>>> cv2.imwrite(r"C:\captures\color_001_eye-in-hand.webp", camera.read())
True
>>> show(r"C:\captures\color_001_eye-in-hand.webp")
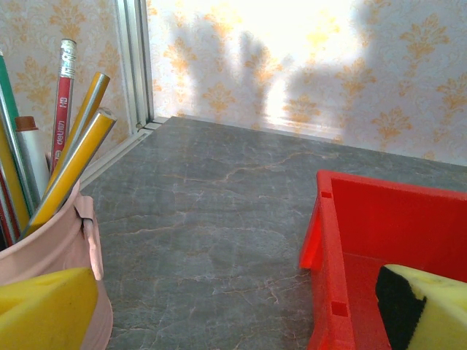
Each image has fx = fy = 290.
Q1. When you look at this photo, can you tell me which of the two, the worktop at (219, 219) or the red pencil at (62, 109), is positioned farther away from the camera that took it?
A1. The worktop.

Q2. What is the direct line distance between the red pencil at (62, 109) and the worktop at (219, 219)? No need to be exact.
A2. 183 millimeters.

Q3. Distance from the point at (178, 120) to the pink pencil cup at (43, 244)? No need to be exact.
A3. 403 millimeters.

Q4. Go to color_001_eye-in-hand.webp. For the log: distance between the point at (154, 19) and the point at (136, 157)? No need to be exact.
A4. 241 millimeters.

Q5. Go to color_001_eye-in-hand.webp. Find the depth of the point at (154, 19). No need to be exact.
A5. 463 millimeters.

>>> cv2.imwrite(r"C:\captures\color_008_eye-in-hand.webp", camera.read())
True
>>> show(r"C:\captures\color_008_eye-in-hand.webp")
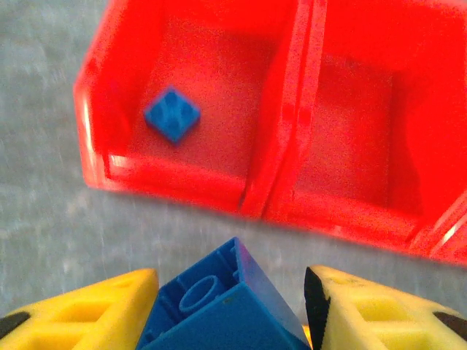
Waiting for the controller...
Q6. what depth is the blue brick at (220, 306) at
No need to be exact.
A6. 73 millimeters.

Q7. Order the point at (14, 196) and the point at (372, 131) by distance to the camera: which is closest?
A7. The point at (14, 196).

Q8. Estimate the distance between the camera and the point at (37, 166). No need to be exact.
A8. 215 millimeters.

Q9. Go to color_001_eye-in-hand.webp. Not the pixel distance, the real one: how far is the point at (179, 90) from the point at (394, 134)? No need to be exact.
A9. 371 millimeters.

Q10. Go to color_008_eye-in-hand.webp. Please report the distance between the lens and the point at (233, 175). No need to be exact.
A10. 230 millimeters.

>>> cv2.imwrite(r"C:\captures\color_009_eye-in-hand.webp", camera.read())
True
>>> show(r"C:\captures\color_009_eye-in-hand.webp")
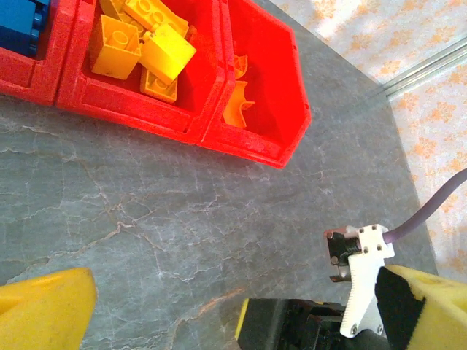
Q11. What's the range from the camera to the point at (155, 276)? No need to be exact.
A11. 239 millimeters.

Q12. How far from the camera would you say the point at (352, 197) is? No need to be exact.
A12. 478 millimeters.

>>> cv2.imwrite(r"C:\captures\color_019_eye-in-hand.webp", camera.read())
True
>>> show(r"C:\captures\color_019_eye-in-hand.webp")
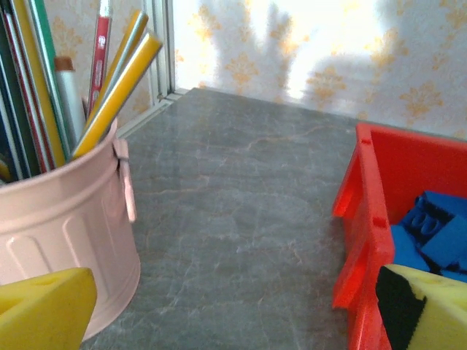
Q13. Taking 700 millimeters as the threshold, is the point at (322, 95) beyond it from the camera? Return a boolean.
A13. False

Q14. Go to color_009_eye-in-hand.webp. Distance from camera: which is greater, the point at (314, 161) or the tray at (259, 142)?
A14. The point at (314, 161).

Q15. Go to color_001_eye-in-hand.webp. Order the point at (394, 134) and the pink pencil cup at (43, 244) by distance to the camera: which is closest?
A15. The pink pencil cup at (43, 244).

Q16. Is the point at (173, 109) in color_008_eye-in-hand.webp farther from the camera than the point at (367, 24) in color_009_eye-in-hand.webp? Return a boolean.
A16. False

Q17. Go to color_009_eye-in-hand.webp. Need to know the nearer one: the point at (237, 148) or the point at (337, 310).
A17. The point at (337, 310).

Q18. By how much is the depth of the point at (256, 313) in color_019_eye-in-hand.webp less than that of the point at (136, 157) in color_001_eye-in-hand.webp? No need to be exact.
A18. 204 millimeters.

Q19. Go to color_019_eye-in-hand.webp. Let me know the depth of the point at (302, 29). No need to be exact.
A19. 431 millimeters.

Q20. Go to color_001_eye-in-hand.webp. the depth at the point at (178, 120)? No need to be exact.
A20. 500 millimeters.

